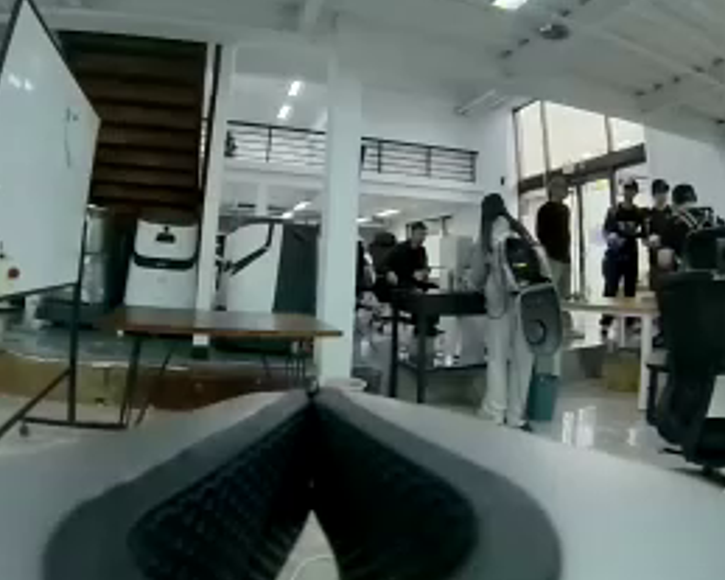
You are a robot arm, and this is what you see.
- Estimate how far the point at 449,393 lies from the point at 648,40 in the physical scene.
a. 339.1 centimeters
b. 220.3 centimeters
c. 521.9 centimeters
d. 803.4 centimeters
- a
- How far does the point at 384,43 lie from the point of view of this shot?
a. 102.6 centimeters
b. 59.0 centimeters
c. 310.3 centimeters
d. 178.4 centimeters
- c
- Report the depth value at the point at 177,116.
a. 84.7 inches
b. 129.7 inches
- b
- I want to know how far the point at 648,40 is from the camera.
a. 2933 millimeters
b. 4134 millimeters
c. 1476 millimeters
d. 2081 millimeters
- a
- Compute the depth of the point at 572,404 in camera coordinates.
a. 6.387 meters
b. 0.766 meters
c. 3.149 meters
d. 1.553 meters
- c
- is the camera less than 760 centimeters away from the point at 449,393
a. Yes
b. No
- a
